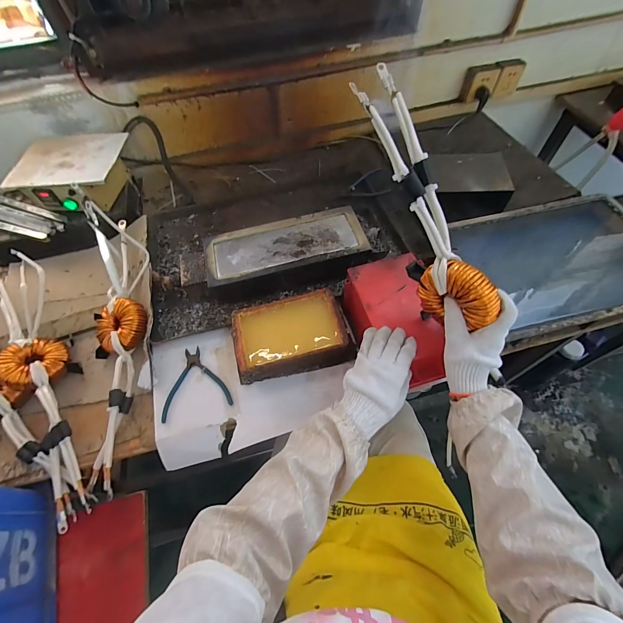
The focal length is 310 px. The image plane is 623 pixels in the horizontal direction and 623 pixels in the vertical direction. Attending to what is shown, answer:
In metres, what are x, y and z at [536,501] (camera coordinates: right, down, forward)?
(0.230, 0.194, 0.321)

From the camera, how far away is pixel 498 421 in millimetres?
386

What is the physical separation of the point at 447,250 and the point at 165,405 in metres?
0.544

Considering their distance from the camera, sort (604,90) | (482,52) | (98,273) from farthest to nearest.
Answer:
1. (604,90)
2. (482,52)
3. (98,273)

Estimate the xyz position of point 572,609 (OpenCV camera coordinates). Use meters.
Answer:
(0.218, 0.250, 0.263)

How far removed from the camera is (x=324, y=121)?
3.233ft

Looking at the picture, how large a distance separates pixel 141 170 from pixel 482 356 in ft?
3.496

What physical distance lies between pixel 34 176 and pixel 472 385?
1033 millimetres

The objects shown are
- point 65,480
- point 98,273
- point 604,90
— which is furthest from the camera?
point 604,90

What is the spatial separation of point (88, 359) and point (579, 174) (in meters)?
1.574

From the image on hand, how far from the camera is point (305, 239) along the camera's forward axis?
26.77 inches

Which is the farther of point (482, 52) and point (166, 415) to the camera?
point (482, 52)

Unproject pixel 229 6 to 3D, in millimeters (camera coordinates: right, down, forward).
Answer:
(-193, -717, 740)

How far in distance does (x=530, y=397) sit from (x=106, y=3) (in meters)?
1.859

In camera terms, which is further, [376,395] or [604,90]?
[604,90]

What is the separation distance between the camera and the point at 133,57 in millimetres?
776

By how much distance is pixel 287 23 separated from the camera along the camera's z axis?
31.04 inches

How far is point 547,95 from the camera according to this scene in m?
1.151

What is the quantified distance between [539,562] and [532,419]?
1.216 meters

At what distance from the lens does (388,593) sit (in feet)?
1.242

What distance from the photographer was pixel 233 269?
652 millimetres

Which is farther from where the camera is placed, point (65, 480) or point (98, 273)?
point (98, 273)

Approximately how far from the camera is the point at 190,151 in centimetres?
99.6
